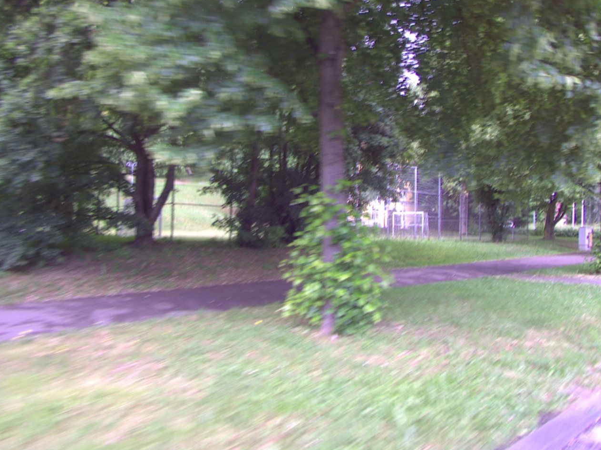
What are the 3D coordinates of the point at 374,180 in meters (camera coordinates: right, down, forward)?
(2.74, -1.60, 17.68)

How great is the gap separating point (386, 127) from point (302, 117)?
9.49 m

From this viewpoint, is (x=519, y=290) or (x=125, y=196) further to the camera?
(x=125, y=196)

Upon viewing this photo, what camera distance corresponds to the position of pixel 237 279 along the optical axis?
38.6 ft

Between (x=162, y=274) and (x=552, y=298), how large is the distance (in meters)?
8.49

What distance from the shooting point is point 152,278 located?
11.0 meters

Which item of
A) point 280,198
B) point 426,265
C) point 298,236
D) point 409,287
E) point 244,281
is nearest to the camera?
point 298,236

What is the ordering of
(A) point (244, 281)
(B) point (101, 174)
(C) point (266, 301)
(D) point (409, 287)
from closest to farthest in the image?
(C) point (266, 301) → (D) point (409, 287) → (A) point (244, 281) → (B) point (101, 174)

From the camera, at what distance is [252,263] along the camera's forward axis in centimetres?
1349

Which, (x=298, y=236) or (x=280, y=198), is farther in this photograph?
(x=280, y=198)

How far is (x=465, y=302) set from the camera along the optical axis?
8205 millimetres

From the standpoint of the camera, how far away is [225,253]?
1391 cm

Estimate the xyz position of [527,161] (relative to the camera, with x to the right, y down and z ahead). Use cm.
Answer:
(299, -80, 632)

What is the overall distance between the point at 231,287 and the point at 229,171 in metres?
8.51

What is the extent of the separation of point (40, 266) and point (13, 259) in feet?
2.60

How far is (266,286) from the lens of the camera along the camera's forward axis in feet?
35.5

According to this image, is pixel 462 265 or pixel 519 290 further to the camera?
pixel 462 265

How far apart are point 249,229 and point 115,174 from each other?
16.2ft

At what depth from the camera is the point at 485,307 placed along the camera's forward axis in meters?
7.80

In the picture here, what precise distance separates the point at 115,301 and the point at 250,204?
26.4ft

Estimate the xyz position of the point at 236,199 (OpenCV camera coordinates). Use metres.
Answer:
(-2.16, -0.83, 15.86)

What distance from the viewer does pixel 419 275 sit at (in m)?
13.7

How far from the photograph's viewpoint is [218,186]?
1621 centimetres
